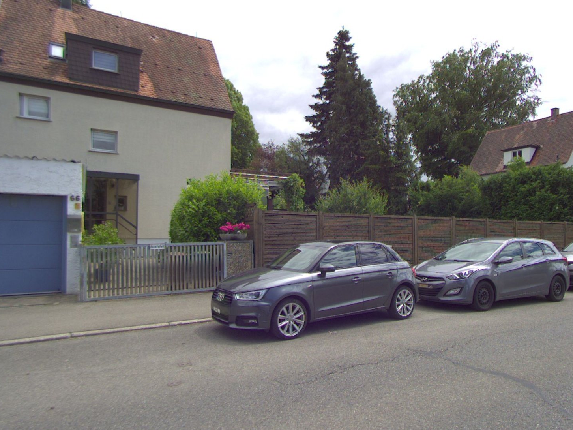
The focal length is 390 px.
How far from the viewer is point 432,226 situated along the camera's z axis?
13.3 metres

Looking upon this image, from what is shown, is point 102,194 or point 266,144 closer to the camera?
point 102,194

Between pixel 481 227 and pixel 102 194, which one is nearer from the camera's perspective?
pixel 481 227

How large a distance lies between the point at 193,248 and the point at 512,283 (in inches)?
288

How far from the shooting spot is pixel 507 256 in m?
8.03

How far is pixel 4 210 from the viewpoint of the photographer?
29.3 feet

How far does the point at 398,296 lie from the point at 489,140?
37349 millimetres

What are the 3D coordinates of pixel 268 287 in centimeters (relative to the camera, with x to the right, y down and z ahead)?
(-26, 103, 576)

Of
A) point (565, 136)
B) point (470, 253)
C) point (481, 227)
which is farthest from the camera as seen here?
point (565, 136)

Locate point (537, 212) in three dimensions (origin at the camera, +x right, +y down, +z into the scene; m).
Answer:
(13.03, -0.13, 19.45)

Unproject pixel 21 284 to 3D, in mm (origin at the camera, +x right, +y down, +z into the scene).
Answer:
(-5884, 1485, 9021)

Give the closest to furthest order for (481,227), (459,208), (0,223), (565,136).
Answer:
(0,223), (481,227), (459,208), (565,136)

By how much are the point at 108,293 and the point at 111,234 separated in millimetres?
2563

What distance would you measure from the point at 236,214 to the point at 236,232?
1394 mm

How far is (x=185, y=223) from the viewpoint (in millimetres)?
10838

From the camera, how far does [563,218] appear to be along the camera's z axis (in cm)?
1721

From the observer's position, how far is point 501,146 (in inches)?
1365

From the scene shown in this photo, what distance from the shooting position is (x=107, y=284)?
8480 mm

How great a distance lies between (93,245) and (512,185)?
21.0 m

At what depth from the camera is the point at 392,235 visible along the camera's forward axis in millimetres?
12421

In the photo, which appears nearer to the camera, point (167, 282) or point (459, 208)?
point (167, 282)

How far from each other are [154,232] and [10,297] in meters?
8.31

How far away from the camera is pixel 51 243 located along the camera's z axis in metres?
9.32
